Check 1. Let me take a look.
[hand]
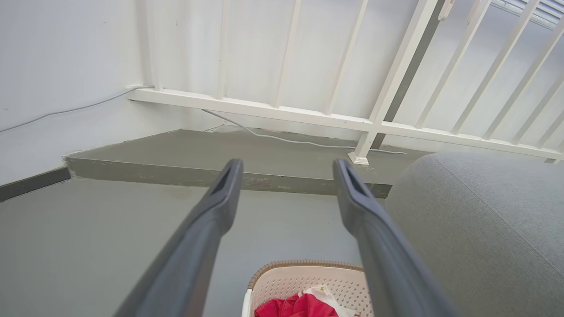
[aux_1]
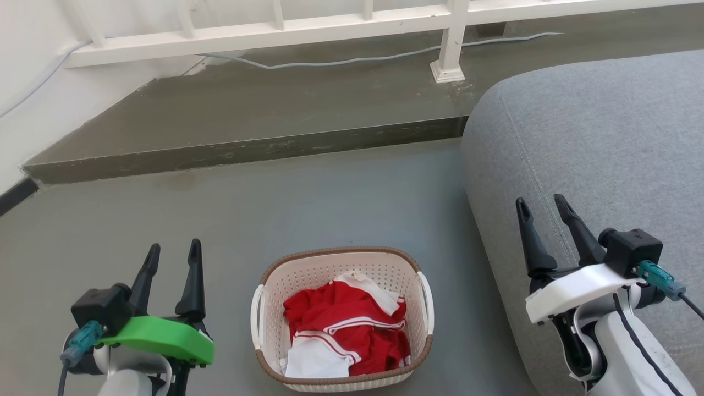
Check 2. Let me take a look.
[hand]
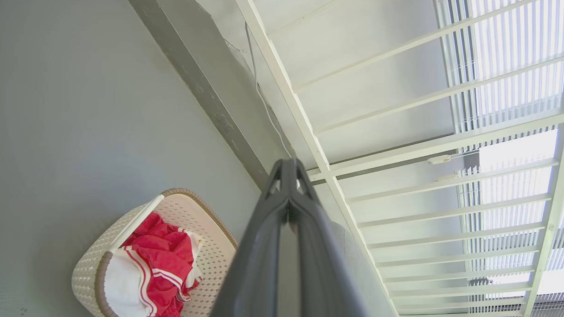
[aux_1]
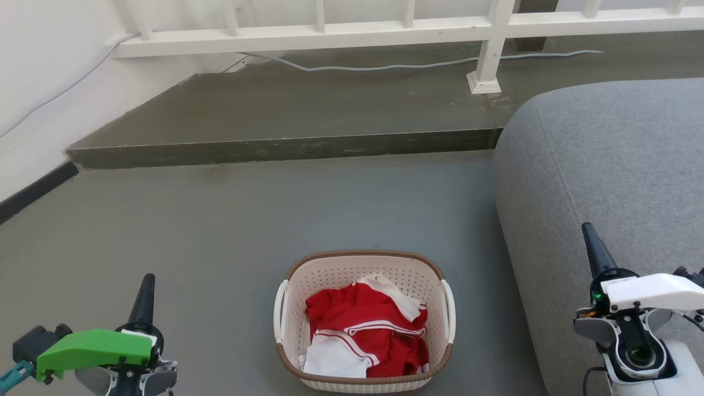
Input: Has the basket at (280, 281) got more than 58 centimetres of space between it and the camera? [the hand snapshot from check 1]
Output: Nope
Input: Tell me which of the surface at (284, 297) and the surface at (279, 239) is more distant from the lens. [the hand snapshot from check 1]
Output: the surface at (279, 239)
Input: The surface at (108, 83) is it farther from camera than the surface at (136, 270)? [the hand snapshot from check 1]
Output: Yep
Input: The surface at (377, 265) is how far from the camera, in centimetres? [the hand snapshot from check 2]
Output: 130.5 centimetres.
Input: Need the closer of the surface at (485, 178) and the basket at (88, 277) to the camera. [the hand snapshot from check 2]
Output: It looks like the basket at (88, 277) is nearer.
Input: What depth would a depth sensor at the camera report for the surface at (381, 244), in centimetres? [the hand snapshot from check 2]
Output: About 119.8 centimetres.
